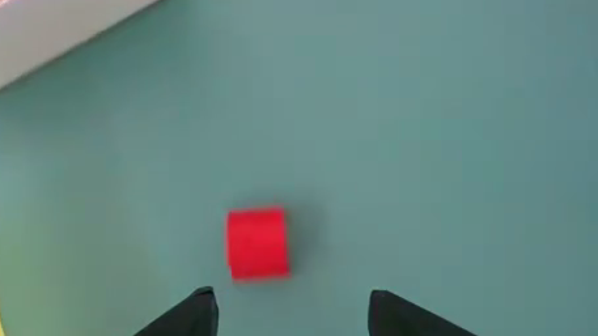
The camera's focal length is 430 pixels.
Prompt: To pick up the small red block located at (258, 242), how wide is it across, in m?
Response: 0.030 m

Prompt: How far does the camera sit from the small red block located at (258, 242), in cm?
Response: 20.4 cm

